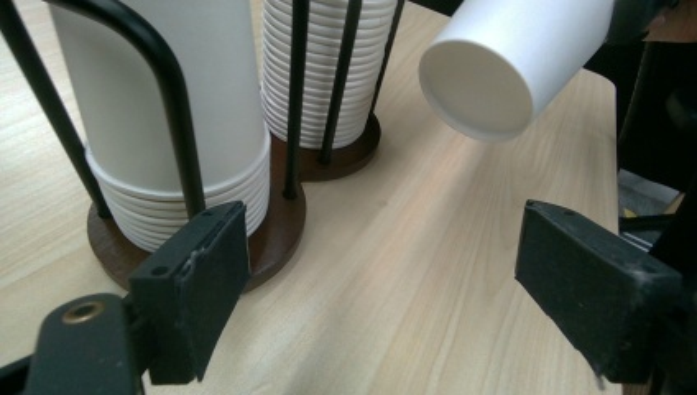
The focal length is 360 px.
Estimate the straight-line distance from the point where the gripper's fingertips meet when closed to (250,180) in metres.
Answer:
0.069

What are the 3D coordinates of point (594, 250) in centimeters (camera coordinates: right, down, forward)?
(4.7, 1.0, 6.9)

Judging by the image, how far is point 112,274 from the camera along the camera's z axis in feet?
0.513

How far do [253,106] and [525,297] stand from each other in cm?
17.5

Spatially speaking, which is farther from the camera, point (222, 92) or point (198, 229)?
point (222, 92)

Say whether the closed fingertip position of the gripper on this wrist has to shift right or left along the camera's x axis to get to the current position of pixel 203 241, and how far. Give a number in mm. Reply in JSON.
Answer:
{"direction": "left", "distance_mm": 40}

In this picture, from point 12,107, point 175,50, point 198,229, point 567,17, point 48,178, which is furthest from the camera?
point 12,107

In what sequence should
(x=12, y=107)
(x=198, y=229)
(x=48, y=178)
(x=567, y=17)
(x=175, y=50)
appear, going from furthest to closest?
(x=12, y=107)
(x=48, y=178)
(x=567, y=17)
(x=175, y=50)
(x=198, y=229)

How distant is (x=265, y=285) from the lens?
177mm

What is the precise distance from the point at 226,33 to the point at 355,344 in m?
0.138

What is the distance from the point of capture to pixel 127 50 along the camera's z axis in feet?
0.326

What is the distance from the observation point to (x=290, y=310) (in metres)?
0.171

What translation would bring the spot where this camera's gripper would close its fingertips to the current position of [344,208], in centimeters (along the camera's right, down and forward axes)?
(-1.2, -0.1, 10.7)

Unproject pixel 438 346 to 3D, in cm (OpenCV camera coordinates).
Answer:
(4.3, 7.2, 17.1)

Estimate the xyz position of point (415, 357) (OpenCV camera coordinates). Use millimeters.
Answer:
(31, 75, 166)

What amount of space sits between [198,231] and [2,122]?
233mm

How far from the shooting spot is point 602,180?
29.4 cm

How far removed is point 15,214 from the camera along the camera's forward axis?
0.178 meters

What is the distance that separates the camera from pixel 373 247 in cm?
20.5

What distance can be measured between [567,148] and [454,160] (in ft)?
0.405

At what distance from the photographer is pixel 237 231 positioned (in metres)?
0.090

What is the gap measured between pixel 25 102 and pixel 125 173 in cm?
17.3

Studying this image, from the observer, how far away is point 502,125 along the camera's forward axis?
0.154 metres

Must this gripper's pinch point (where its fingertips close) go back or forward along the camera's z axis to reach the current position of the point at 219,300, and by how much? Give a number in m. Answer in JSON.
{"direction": "back", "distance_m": 0.034}

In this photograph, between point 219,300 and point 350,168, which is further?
point 350,168

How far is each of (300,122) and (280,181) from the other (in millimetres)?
53

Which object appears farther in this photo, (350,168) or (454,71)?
(350,168)
